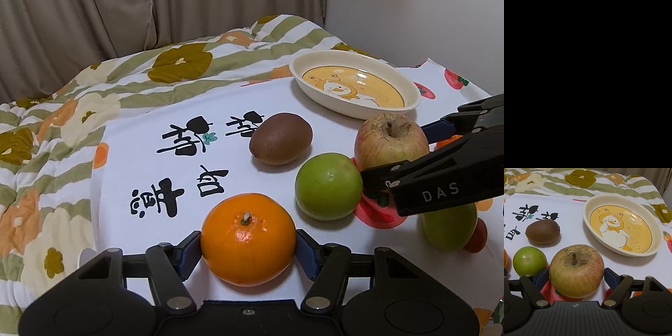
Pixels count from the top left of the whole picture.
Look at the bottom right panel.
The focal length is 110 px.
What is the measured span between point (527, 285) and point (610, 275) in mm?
78

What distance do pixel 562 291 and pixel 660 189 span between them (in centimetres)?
149.0

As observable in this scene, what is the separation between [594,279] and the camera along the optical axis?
0.123m

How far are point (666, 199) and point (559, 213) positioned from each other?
1332 millimetres

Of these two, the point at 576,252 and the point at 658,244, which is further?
the point at 658,244

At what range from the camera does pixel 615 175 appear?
90.6cm

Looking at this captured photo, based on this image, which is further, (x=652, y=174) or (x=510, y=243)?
(x=652, y=174)

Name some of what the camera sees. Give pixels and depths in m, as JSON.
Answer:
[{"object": "big yellow-red apple", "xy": [576, 272], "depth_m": 0.121}, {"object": "flowered quilt", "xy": [558, 180], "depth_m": 0.720}]

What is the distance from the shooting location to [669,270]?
0.218 meters

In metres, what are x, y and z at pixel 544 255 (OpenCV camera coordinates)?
(-0.063, 0.006, 0.159)

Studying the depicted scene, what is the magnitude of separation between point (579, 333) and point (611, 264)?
0.173 m

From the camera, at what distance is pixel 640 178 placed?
81.8 cm

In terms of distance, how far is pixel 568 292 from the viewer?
0.117 m

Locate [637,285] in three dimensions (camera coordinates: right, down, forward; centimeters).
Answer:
(4.3, 2.9, 9.0)

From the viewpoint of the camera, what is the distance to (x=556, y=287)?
0.393 feet

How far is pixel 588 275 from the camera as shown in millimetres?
123

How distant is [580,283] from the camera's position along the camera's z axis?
119 millimetres

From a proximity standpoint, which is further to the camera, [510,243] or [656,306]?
[510,243]
